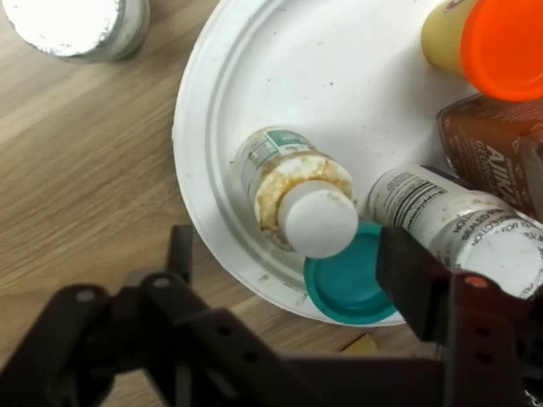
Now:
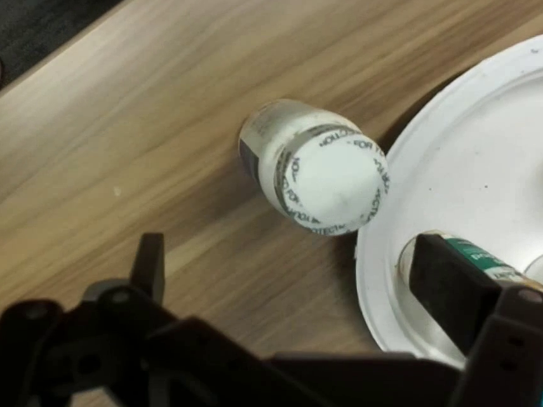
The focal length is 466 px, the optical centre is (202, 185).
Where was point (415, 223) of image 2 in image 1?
[254, 120]
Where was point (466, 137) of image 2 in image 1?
[306, 22]
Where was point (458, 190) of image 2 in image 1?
[301, 84]
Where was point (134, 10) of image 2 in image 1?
out of view
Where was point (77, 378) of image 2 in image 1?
on the gripper
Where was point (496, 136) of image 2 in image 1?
[340, 24]
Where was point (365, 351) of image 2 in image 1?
[205, 257]
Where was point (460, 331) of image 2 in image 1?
on the gripper
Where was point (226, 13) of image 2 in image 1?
out of view
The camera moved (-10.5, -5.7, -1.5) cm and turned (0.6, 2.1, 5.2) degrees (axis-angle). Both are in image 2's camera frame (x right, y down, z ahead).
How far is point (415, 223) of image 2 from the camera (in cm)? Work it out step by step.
Same point in image 1: (254, 120)
Lens distortion: small
With the camera's turn undone = (254, 120) rotated by (-0.6, -2.1, -5.2) degrees = (231, 122)
Disparity in x = 231 - 415 = -184 px
Pixels from centre = 231 - 202 = 29 px
Depth = (focal length * move right - pixels from centre * move ahead) / disparity = (466 * (-10.5) - 29 * (-1.5)) / (-184) = (-4893 - (-43.5)) / (-184) = -4849.5 / (-184) = 26.4 cm
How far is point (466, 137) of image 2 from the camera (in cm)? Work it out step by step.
Same point in image 1: (306, 22)
Lens distortion: small
With the camera's turn undone = (306, 22) rotated by (-0.6, -2.1, -5.2) degrees = (273, 21)
Disparity in x = 273 - 466 = -193 px
Pixels from centre = 273 - 202 = 71 px
Depth = (focal length * move right - pixels from centre * move ahead) / disparity = (466 * (-10.5) - 71 * (-1.5)) / (-193) = (-4893 - (-106.5)) / (-193) = -4786.5 / (-193) = 24.8 cm
